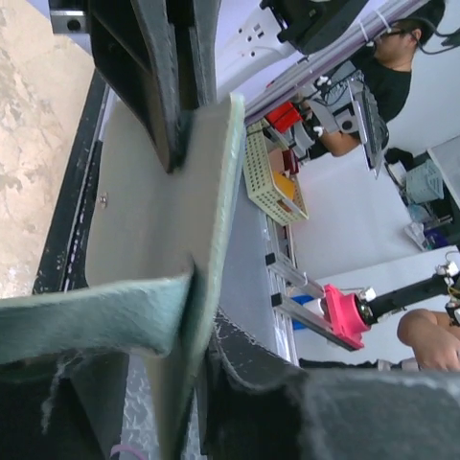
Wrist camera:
For the fingers to line up with the card holder seen at 141,220, the hand should shift 0.9 centimeters left.
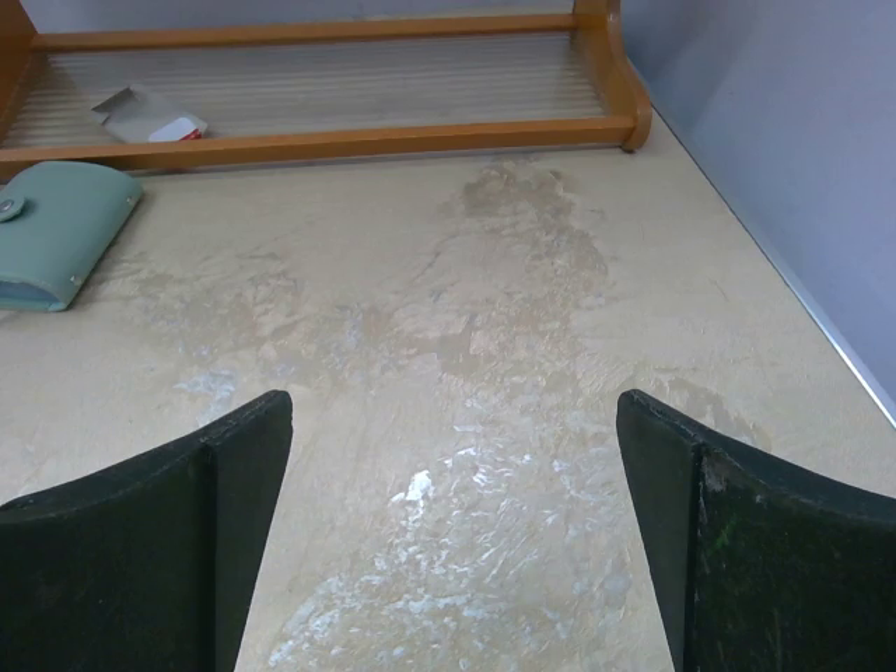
For the fingers to line up with the grey scrap, the hand should shift 22.8 centimeters left.
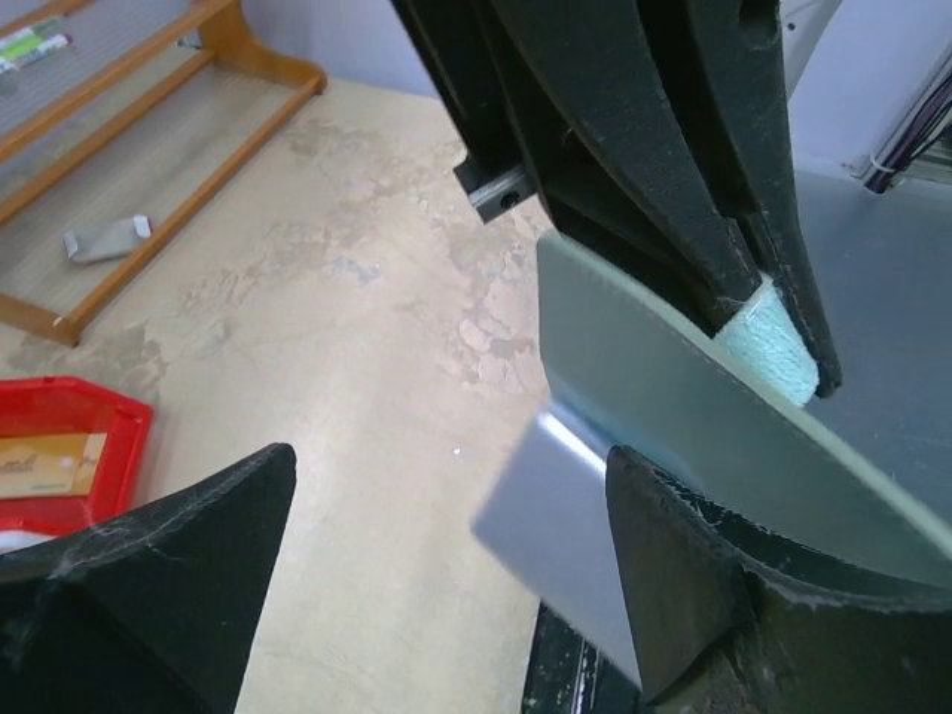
For the fingers to line up with the card holder seen at 714,432, the hand should shift 5.7 centimeters right.
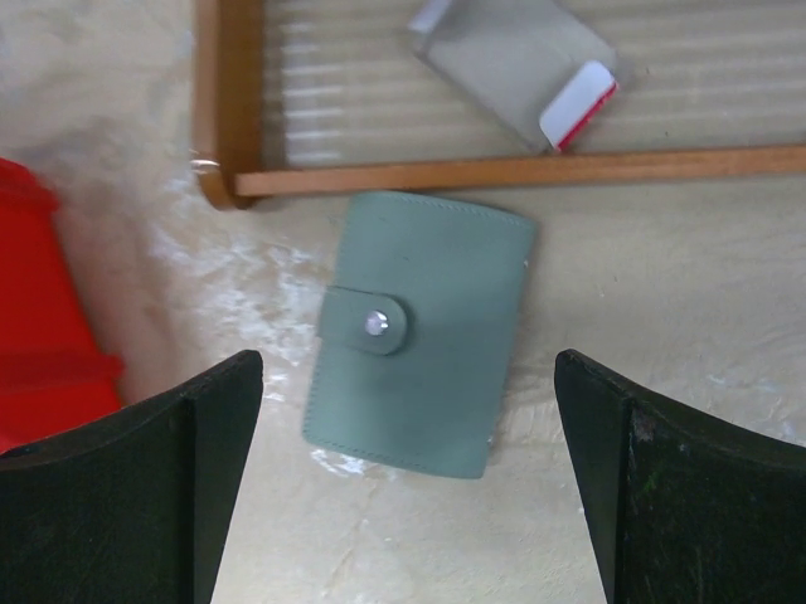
For the fingers to line up with the card holder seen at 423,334, the hand should shift 0.6 centimeters right.
